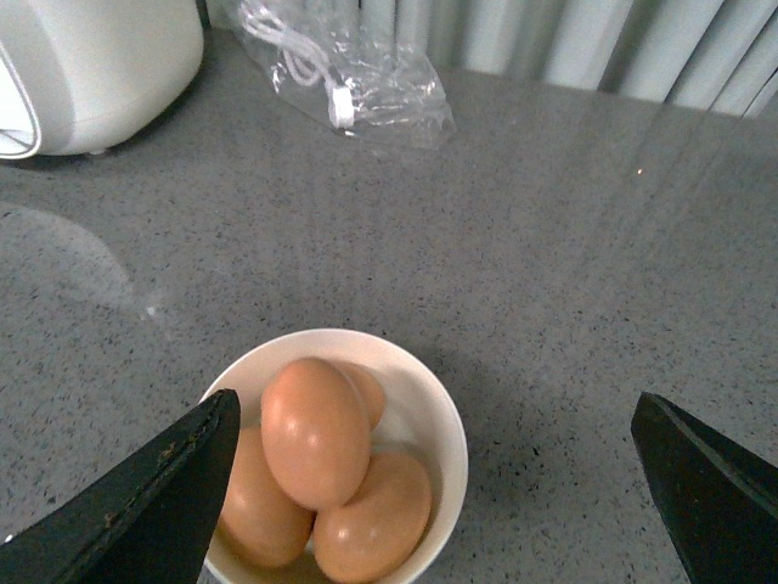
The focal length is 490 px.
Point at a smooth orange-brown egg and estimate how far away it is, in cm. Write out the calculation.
Pixel: (362, 538)
Endpoints: (352, 499), (410, 553)
Apparent size = sqrt((410 - 352)^2 + (553 - 499)^2) = 79 px
Real size ≈ 3.0 cm
Distance = focal length * real size / apparent size = 490 * 3.0 / 79 = 18.6 cm
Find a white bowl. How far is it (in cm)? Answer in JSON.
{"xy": [419, 425], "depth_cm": 23.6}
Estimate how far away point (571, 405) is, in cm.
27.6
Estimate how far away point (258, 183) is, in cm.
37.7
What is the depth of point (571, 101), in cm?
48.6
